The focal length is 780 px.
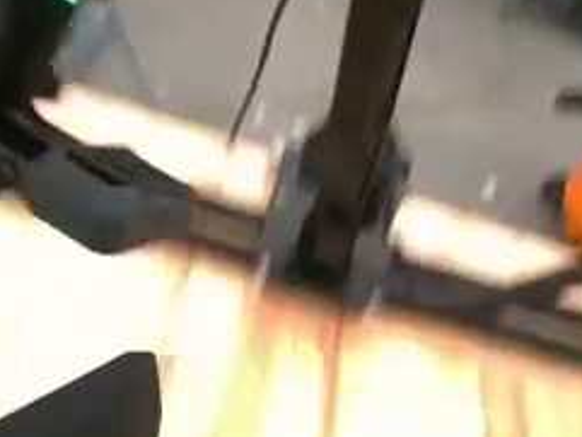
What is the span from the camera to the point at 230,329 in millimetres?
670

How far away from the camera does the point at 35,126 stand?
0.844 feet

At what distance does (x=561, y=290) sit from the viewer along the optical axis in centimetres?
69.7

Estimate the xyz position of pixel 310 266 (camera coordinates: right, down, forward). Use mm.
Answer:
(19, 45, 726)

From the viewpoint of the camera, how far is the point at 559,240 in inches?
96.66

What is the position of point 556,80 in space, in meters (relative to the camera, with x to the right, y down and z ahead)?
(1.182, -0.609, 3.419)

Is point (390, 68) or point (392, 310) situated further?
point (392, 310)

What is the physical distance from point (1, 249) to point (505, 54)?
10.304ft

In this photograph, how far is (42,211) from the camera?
0.237 m

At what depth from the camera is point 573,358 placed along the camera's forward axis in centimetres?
75.0

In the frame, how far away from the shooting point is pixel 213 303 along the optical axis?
690 millimetres

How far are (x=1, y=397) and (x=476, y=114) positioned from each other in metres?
2.626

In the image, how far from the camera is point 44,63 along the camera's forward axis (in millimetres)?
268

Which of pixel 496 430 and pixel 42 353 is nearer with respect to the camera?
pixel 42 353

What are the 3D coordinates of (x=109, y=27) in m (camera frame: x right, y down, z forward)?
(-0.592, -0.627, 2.663)

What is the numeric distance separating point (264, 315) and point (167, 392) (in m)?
0.123

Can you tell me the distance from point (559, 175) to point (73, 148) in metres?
2.656

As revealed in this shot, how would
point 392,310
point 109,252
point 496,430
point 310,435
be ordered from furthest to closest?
point 392,310 > point 496,430 > point 310,435 > point 109,252

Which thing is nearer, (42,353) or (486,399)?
(42,353)

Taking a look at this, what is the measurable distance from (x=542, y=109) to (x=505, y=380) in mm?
2637

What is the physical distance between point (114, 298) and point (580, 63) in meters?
3.451

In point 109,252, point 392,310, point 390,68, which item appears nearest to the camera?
point 109,252

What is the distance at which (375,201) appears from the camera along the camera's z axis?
0.707 m
